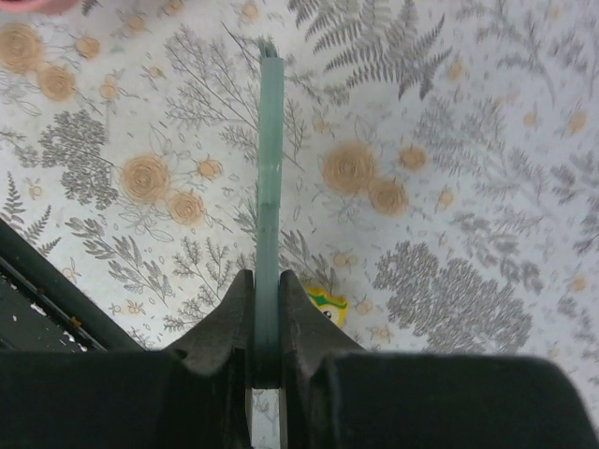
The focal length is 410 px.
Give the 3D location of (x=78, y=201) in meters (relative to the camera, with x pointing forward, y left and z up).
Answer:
(0.327, 0.186, 0.019)

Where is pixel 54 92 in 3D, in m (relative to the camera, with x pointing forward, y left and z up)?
(0.319, 0.202, 0.109)

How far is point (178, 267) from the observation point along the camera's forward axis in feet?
1.113

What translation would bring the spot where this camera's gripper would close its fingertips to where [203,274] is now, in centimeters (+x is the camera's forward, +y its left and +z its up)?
(19.3, 7.1, -2.3)

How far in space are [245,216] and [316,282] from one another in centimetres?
8.4

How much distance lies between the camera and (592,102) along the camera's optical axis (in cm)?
36.7

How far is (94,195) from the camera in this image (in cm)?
32.8

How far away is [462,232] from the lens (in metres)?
0.363

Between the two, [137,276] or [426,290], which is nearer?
[137,276]

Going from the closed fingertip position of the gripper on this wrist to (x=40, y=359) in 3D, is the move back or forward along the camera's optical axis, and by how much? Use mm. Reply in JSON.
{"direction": "back", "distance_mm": 116}

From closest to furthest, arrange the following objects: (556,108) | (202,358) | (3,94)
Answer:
1. (202,358)
2. (3,94)
3. (556,108)

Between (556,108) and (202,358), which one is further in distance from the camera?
(556,108)

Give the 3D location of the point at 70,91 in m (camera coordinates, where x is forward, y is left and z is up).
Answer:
(0.320, 0.189, 0.110)

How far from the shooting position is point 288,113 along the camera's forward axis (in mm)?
340

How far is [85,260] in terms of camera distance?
331 millimetres

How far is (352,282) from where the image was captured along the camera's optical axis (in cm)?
35.6

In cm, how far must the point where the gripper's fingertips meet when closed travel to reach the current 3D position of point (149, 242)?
22.0

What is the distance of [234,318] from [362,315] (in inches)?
10.97

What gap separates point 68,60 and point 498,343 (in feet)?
1.455

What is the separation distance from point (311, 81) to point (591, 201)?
26.8cm

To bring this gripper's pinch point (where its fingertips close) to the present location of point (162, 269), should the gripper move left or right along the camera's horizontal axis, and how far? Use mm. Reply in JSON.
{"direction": "left", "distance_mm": 106}

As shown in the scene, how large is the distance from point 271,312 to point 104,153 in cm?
27.9

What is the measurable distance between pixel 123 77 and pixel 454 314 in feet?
1.147

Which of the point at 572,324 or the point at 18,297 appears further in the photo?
the point at 572,324

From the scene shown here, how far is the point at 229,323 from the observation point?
92mm

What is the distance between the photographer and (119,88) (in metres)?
0.324

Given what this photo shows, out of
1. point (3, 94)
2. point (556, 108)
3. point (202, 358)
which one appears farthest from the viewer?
point (556, 108)
